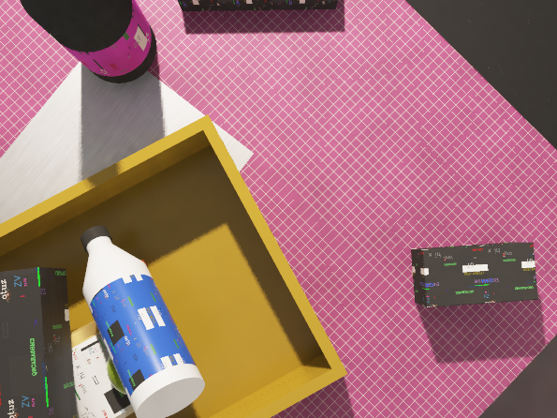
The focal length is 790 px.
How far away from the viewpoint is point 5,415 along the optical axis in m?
0.764

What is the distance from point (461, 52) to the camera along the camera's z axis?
1655 mm

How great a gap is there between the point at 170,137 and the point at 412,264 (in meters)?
0.321

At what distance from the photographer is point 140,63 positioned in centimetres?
89.5

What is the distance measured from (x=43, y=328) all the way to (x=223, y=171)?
27.6 centimetres

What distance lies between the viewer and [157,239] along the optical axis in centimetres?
92.6

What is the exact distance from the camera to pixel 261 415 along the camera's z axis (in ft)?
2.632

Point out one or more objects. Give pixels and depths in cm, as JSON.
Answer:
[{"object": "box", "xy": [474, 274], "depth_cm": 85.0}, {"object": "bottle", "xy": [85, 6], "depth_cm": 68.6}]

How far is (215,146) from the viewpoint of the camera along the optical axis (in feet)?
2.667

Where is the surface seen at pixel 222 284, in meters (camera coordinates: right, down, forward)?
(-0.065, 0.087, 0.924)

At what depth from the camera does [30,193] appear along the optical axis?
3.055 ft

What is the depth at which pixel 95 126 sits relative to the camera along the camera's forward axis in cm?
93.4

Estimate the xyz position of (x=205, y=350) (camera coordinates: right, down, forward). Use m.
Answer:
(-0.084, 0.163, 0.921)

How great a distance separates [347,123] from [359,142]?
0.028m

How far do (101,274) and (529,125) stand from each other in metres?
0.523
